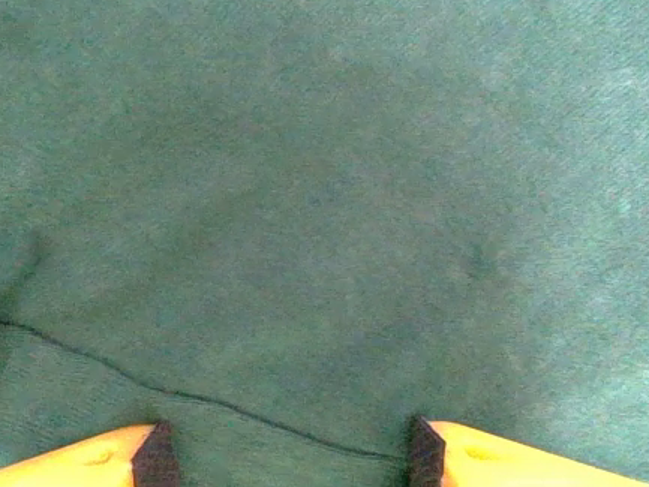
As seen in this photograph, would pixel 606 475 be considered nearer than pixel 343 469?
Yes

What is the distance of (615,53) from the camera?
89 mm

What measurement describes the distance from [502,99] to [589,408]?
5.0 cm

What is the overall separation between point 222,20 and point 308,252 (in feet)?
0.118

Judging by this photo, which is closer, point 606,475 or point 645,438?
point 606,475

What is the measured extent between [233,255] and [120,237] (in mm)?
17

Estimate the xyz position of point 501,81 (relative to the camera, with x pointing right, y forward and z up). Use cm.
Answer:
(2.6, 8.8, 2.4)

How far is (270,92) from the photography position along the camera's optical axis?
8.5 centimetres

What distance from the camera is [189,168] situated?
0.283ft

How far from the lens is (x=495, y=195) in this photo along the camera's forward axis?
92 mm

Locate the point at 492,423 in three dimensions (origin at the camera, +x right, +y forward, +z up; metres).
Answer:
(0.026, 0.096, -0.028)

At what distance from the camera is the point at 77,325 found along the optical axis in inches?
3.53

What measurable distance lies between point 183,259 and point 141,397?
24 mm

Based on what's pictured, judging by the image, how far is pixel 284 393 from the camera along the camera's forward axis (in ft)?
0.307

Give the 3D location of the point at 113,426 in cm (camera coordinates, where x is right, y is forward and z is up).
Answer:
(-3.4, 9.1, -2.9)

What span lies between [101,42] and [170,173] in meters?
0.021

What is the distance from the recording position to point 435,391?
9.5 cm

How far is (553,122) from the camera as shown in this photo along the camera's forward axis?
90 millimetres

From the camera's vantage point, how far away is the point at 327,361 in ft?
0.303

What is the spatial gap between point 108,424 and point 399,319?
49mm
